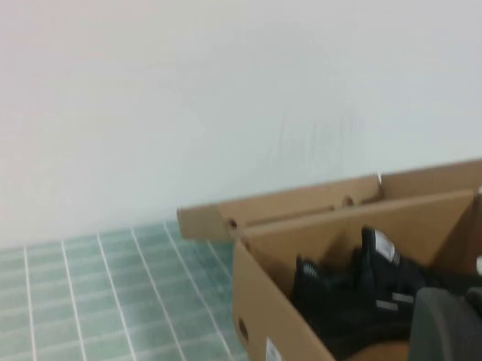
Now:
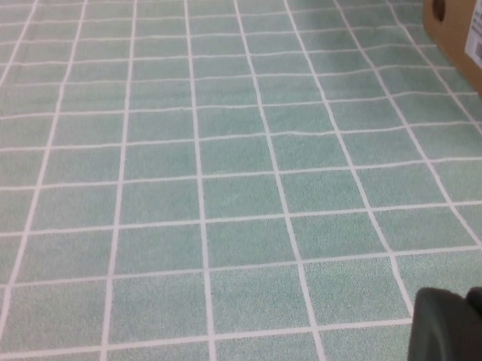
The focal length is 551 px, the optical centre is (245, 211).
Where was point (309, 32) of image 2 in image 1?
[144, 354]
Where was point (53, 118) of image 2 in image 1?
out of view
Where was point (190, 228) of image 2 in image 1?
out of view
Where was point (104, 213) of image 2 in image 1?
out of view
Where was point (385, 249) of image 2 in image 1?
out of view
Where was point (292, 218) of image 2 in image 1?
out of view
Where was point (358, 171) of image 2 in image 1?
out of view
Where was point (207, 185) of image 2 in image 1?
out of view
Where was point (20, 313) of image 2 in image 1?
out of view
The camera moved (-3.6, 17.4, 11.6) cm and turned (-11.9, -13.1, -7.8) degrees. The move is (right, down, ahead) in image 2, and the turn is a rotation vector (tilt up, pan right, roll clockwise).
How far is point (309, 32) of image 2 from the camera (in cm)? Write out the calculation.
Match in image 1: (144, 354)
Lens distortion: small
Without the rotation = (144, 354) rotated by (11.9, 13.1, 7.8) degrees = (262, 229)
Parallax in y = 229 - 32 = 197 px
Pixels from centre = 229 - 211 = 18 px
Depth = (focal length * move down - pixels from centre * move ahead) / parallax = (551 * 17.4 - 18 * 11.6) / 197 = (9587.4 - 208.8) / 197 = 9378.6 / 197 = 47.6 cm
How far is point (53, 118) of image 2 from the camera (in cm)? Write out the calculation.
Match in image 1: out of view, so can't triangulate
Depth by eye ~ 38.0 cm
